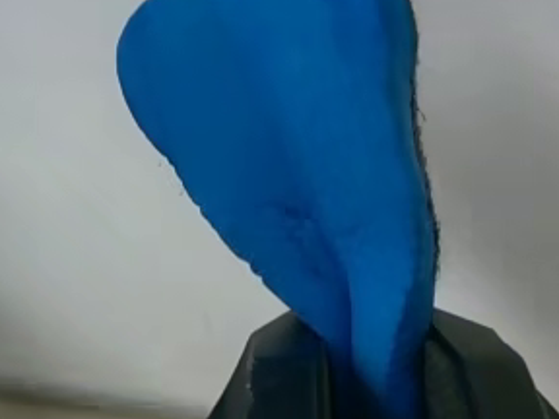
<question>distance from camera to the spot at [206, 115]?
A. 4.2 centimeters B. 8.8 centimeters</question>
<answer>B</answer>
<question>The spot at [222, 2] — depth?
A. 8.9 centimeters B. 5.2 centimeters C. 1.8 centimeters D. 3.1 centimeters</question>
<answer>A</answer>
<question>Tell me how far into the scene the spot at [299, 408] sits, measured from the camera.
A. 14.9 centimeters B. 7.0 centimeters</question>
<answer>B</answer>
